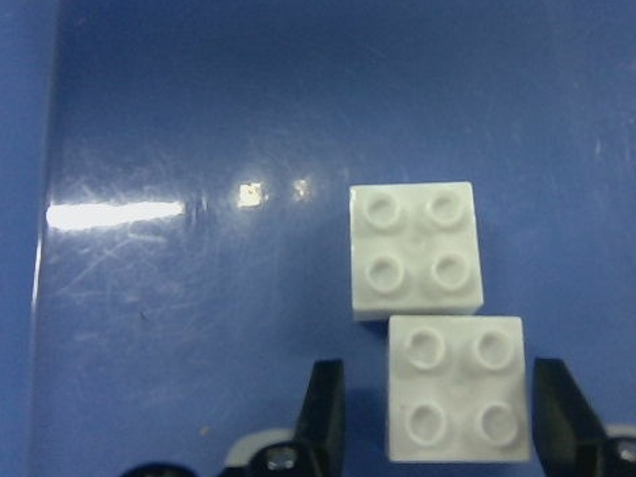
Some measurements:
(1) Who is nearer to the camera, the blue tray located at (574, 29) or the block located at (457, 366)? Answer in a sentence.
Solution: It looks like the block is nearer.
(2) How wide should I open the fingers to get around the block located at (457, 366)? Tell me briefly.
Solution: Around 3.1 cm, I'd say.
